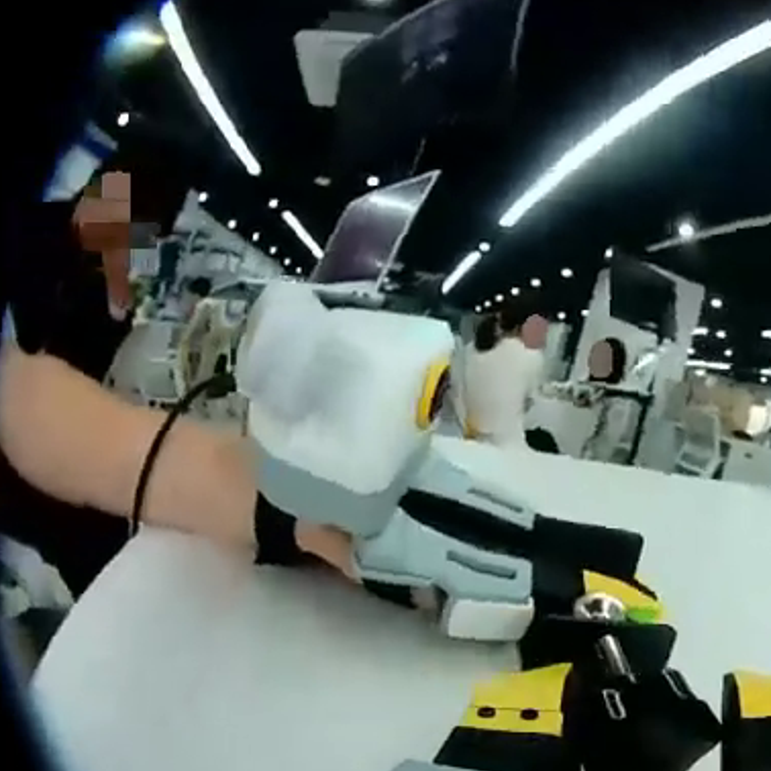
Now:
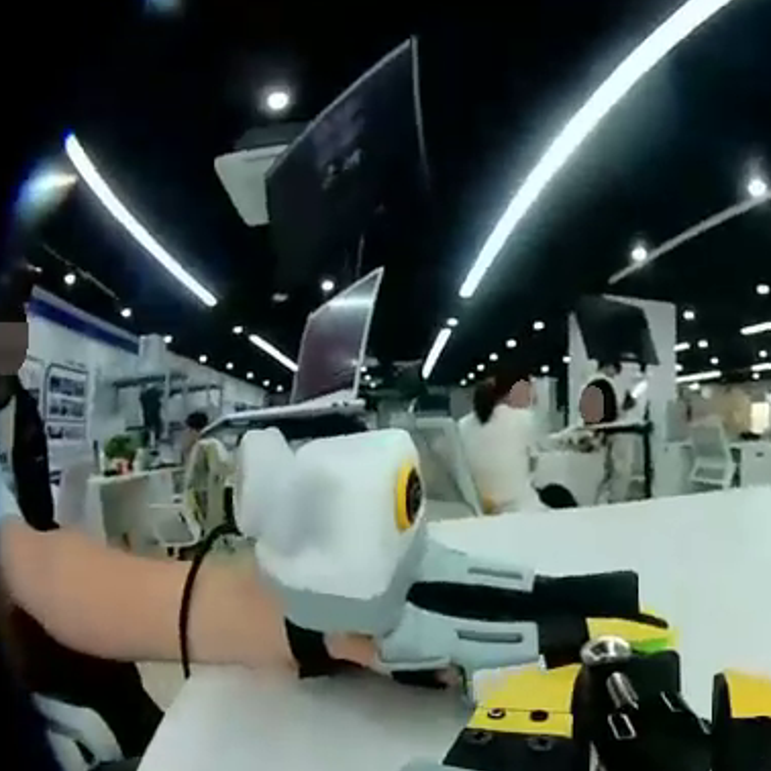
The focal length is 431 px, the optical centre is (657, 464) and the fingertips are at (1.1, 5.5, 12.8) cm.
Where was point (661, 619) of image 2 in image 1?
[651, 590]
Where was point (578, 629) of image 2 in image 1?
[574, 580]
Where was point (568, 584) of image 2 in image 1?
[569, 529]
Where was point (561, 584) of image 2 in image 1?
[563, 528]
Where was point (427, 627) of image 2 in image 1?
[415, 539]
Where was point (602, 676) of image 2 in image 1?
[592, 636]
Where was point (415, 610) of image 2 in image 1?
[405, 518]
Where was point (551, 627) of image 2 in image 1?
[546, 571]
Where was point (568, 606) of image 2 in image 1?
[565, 553]
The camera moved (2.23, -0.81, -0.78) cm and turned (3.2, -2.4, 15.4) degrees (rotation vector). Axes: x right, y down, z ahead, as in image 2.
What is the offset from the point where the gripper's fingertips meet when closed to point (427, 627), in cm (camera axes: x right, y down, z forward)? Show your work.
Match in image 1: (415, 539)
Lens distortion: too large to triangulate
Depth by eye ≈ 13.9 cm
Right of the camera ≈ -8.8 cm
Down from the camera ≈ 6.2 cm
From the fingertips = (right, down, depth) - fingertips = (-8.8, 6.2, 13.9) - (1.1, 5.5, 12.8) = (-9.9, 0.7, 1.1) cm
Between the fingers? no
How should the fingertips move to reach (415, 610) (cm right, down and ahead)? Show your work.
Match in image 1: (405, 518)
Lens distortion: too large to triangulate
Depth by eye ≈ 14.3 cm
Right of the camera ≈ -9.6 cm
Down from the camera ≈ 5.8 cm
From the fingertips = (right, down, depth) - fingertips = (-9.6, 5.8, 14.3) - (1.1, 5.5, 12.8) = (-10.7, 0.3, 1.5) cm
Between the fingers? no
